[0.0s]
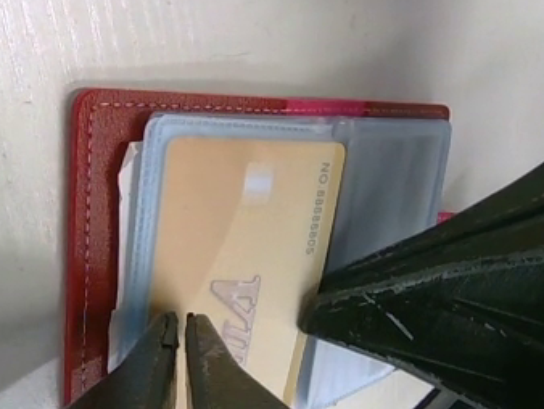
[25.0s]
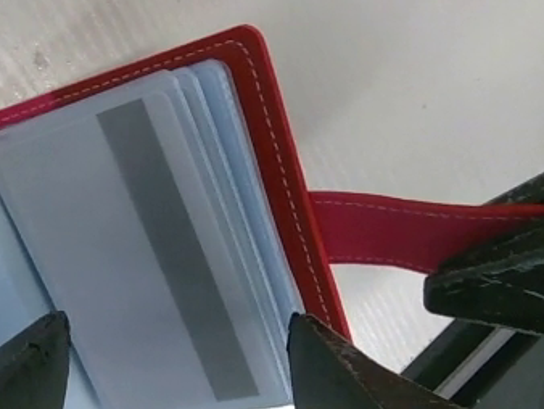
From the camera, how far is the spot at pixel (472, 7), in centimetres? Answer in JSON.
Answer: {"value_cm": 25.6}
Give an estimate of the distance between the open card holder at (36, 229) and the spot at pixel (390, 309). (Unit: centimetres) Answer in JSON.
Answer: {"value_cm": 14.3}
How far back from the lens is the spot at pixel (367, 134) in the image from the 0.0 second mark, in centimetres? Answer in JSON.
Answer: {"value_cm": 18.9}
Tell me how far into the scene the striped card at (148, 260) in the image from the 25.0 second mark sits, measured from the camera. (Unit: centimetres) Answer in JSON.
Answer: {"value_cm": 16.2}
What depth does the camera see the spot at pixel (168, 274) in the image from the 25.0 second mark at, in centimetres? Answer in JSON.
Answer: {"value_cm": 16.2}
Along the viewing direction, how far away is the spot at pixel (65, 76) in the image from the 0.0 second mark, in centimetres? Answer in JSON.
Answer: {"value_cm": 12.3}
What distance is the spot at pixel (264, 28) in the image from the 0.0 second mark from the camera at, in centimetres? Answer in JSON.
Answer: {"value_cm": 16.7}
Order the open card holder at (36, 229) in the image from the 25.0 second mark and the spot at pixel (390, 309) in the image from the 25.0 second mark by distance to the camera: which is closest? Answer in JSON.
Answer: {"value": "open card holder at (36, 229) in the image from the 25.0 second mark"}
